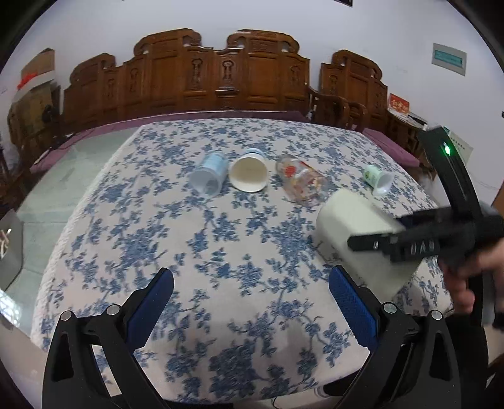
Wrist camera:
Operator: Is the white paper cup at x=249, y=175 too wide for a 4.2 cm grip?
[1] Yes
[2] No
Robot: 1
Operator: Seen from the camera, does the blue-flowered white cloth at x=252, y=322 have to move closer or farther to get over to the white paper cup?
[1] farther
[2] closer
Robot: 1
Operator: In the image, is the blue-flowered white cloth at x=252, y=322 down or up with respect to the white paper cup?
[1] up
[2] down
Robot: 2
